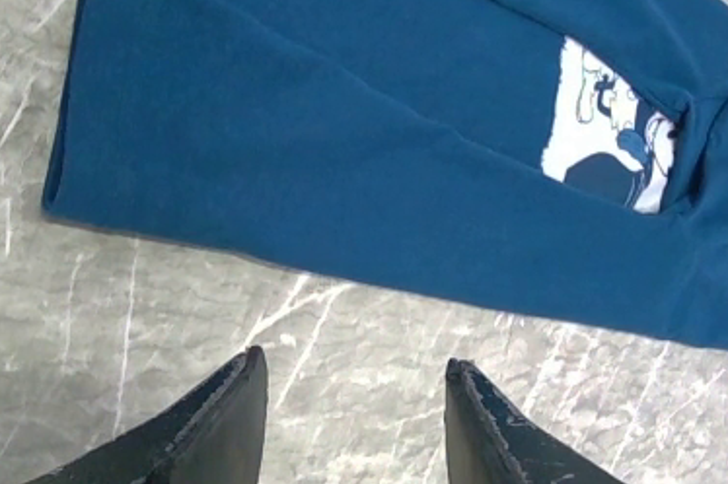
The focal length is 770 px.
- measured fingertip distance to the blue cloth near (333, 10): 239 millimeters.
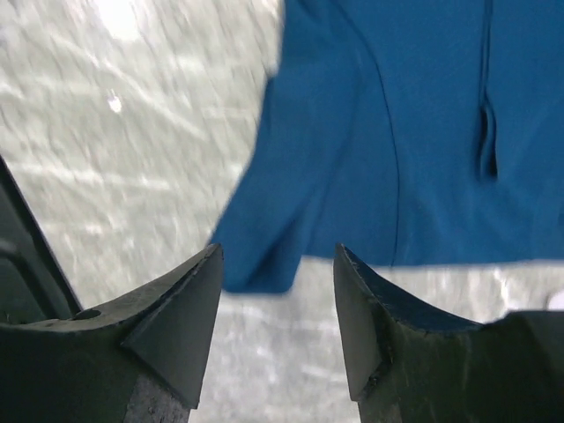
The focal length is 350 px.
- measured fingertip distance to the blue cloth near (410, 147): 133 millimeters.
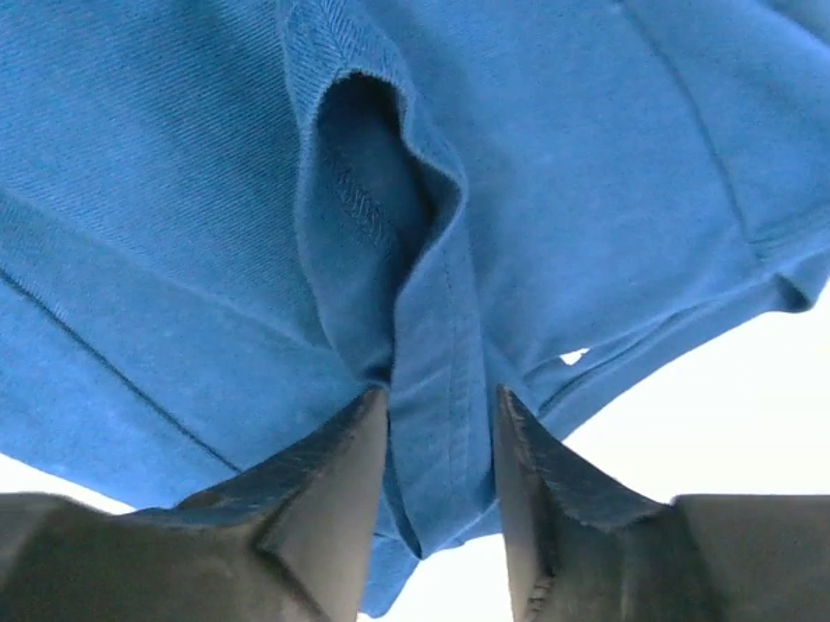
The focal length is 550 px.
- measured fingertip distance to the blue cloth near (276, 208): 65 millimeters.
